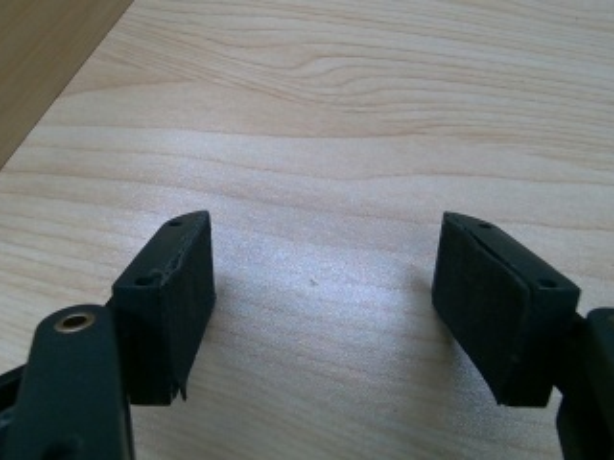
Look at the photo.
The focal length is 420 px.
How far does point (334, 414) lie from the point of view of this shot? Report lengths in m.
0.092m
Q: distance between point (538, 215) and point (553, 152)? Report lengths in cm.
2.6cm
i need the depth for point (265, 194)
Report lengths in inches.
4.8in
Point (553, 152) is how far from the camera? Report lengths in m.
0.132m
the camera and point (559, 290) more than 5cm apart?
yes
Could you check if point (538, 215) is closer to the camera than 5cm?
no
